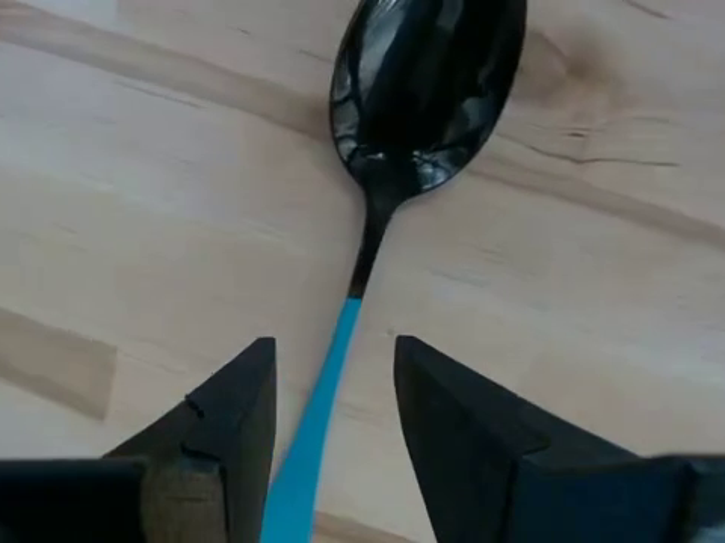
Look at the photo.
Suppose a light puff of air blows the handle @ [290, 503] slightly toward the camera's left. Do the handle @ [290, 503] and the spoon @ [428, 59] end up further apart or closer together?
further apart
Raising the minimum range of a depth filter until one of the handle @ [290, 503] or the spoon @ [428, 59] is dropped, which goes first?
the spoon
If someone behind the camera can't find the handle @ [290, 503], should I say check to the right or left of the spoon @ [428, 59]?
left
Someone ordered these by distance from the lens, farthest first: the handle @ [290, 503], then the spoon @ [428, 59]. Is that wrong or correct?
correct
